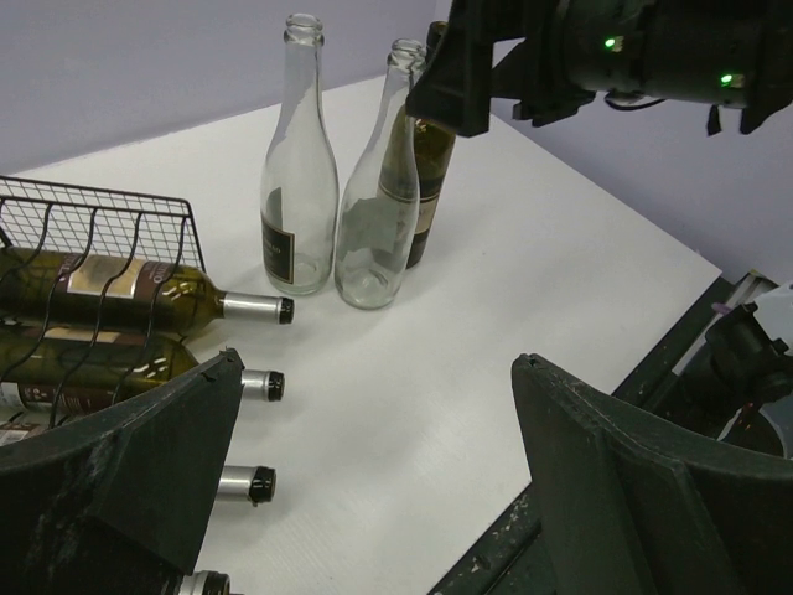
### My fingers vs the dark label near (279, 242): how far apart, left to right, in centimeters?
left by 12.2 cm

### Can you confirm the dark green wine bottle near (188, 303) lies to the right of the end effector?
no

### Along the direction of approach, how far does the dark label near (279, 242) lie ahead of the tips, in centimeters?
30.0 cm

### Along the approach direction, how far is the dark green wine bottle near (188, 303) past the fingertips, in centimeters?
22.5 cm

